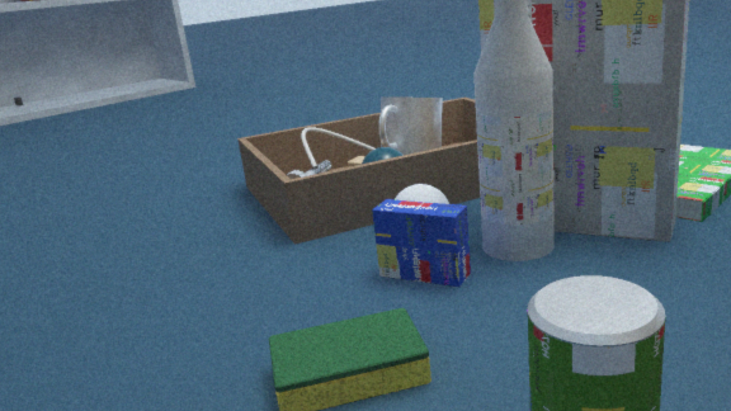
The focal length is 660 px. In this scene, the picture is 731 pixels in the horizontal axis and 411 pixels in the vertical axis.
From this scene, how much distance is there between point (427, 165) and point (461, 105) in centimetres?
31.4

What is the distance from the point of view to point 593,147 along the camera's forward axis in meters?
0.67

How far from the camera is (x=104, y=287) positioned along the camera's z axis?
0.72m

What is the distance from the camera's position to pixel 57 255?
32.50 inches

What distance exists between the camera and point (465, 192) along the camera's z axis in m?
0.84

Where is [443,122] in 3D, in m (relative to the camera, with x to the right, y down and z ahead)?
(0.130, -0.137, 1.083)

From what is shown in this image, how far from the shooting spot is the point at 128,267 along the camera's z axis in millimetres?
767

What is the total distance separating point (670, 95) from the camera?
24.05 inches

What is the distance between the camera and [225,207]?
3.040 ft

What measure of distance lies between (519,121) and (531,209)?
0.09 metres

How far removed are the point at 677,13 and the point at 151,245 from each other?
0.63 m

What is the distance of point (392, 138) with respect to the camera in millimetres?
954

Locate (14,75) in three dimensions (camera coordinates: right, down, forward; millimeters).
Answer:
(-936, -349, 1874)

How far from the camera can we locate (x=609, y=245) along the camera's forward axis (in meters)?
0.67

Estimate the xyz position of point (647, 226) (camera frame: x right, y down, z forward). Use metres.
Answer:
(0.295, 0.022, 0.665)
